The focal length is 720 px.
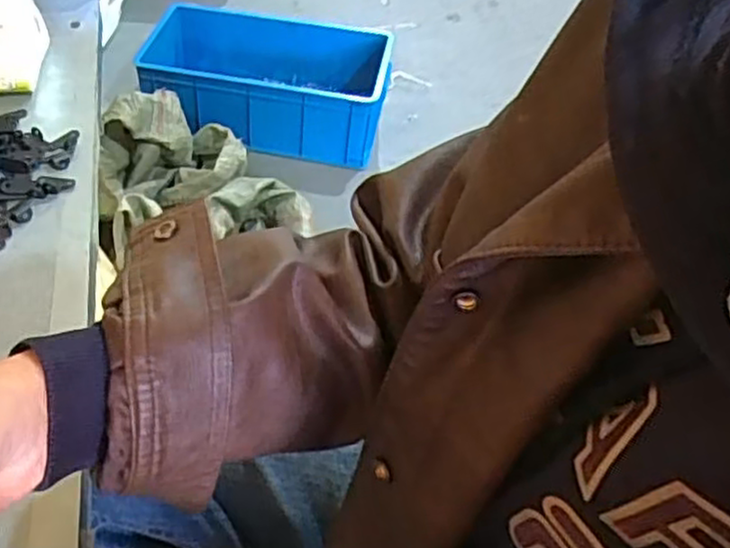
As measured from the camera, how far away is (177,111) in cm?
148.4

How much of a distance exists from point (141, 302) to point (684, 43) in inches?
8.21

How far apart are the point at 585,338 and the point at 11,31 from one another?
0.50m

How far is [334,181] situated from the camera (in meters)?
1.80

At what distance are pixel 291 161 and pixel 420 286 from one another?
1469mm

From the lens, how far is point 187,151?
1495mm

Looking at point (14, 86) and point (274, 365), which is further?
point (14, 86)

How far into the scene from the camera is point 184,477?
30.5 centimetres

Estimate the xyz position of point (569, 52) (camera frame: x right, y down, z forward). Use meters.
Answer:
(0.074, -0.083, 0.277)

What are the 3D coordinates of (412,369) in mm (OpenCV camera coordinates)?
(17, 38, 309)

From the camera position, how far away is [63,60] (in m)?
0.59

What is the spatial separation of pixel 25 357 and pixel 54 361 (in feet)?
0.04

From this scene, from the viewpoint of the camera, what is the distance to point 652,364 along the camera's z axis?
0.24m

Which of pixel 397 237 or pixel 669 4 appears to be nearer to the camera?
pixel 669 4

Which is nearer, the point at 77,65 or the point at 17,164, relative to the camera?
the point at 17,164

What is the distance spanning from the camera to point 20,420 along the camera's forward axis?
24.5 centimetres

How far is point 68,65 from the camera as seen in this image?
591 millimetres

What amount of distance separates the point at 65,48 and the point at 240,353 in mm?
449

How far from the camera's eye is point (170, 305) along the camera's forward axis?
289 mm

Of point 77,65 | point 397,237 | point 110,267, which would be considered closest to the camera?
point 397,237

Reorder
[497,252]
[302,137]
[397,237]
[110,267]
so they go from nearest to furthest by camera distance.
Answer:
[497,252]
[397,237]
[110,267]
[302,137]

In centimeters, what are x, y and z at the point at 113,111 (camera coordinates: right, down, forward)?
(-51.6, -33.2, 137.6)

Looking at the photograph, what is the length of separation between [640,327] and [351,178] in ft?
5.10
